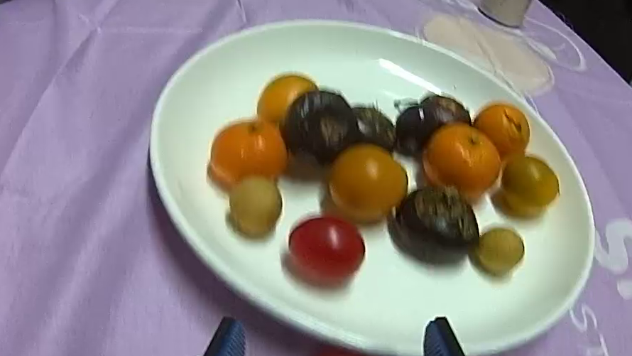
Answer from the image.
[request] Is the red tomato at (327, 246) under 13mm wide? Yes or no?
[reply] no
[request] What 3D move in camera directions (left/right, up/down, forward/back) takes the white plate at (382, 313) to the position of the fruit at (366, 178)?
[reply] left: 6mm; up: 60mm; forward: 12mm
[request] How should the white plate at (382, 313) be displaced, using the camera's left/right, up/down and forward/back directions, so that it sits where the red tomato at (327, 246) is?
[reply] left: 24mm; up: 31mm; back: 9mm
